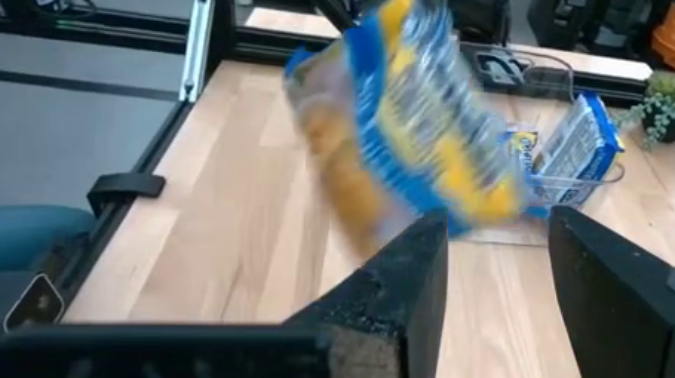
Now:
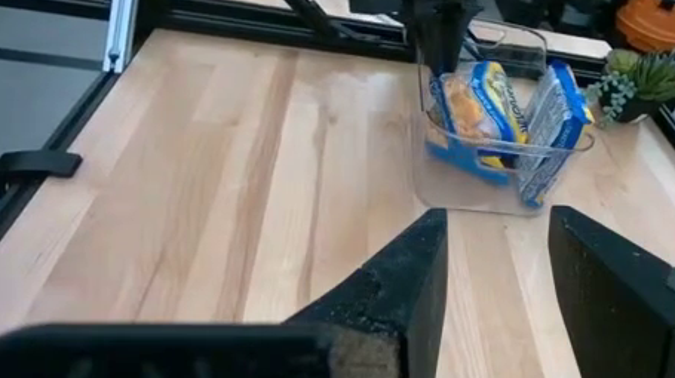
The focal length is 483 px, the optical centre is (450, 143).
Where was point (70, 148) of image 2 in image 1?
[155, 171]
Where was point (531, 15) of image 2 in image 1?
[566, 37]
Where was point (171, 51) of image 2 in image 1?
[238, 80]
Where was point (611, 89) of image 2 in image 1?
[655, 111]
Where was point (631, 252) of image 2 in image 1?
on the gripper
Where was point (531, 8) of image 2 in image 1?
[566, 30]
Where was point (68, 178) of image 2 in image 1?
[156, 198]
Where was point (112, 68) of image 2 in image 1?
[186, 98]
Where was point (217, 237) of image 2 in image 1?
[287, 253]
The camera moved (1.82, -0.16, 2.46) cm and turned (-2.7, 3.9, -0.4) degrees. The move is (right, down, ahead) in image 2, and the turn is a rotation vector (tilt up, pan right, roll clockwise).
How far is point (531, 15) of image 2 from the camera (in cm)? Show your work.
Same point in image 1: (566, 37)
Lens distortion: small
With the camera's turn undone = (566, 37) rotated by (2.7, -3.9, 0.4) degrees = (534, 15)
Disparity in x = 534 − 531 = 3 px, too small to triangulate
Estimated depth ≈ 298.2 cm
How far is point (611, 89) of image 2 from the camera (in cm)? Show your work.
Same point in image 1: (655, 111)
Lens distortion: small
With the camera's turn undone = (655, 111) rotated by (2.7, -3.9, 0.4) degrees = (618, 90)
Disparity in x = 618 − 611 = 7 px, too small to triangulate
Estimated depth ≈ 67.2 cm
